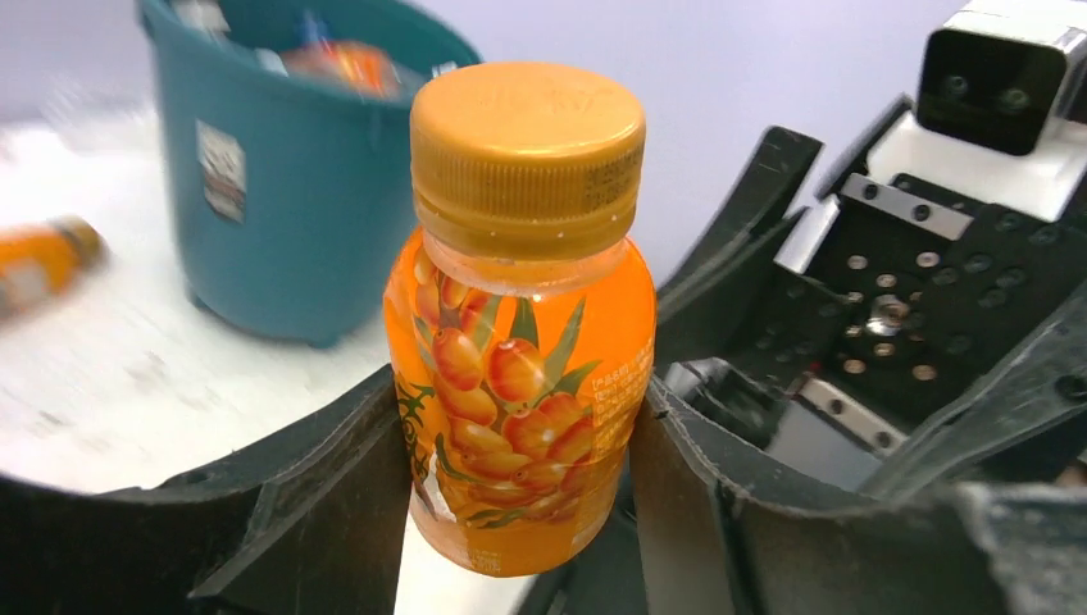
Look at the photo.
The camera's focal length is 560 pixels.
(1) Once the picture is rotated 180 degrees, which would have the smaller top-origin y pixel value, the orange bottle at pixel <522, 297> or the gold cap at pixel <526, 127>?
Solution: The orange bottle
(2) Using top-left origin pixel coordinates, which of the gold cap at pixel <526, 127> or the orange bottle at pixel <522, 297> has the maximum vertical coordinate?
Solution: The orange bottle
